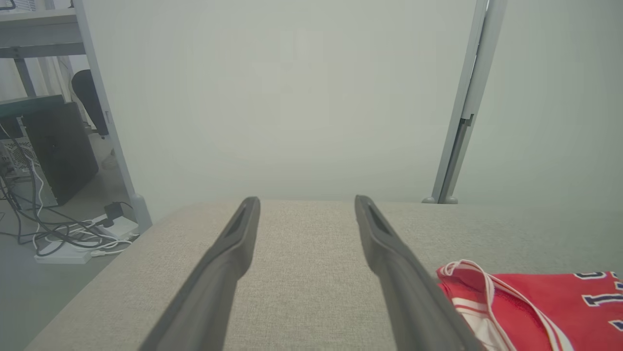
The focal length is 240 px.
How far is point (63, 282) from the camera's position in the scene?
30.95 inches

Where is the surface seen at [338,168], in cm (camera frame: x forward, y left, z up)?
(73.1, -8.1, 5.1)

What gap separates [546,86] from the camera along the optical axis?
614 millimetres

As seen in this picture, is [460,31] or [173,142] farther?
[173,142]

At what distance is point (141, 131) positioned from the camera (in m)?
0.69

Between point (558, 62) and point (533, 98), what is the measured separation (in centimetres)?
10.2

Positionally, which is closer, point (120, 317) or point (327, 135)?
point (120, 317)

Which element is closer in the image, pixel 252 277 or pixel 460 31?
pixel 252 277

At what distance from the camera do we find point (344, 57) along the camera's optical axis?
1.985ft

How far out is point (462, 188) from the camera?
2.493 feet

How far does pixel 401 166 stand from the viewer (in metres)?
0.73

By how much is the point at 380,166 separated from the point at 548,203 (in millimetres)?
586

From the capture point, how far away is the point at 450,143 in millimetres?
697

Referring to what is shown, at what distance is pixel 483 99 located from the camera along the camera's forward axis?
0.64m

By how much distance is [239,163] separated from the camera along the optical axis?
72.8 centimetres

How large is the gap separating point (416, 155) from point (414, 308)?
72.0 centimetres

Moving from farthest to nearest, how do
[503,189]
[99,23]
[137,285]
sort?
[503,189], [99,23], [137,285]

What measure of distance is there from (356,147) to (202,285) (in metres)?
0.67

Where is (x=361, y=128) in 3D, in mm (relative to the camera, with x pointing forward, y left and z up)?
(679, -143, 163)

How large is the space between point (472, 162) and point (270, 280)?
72.0 centimetres

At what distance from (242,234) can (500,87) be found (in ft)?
2.67

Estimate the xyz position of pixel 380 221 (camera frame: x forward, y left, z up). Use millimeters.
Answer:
(90, -26, -13)

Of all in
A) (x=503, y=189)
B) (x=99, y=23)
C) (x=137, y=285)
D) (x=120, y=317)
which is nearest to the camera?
(x=120, y=317)
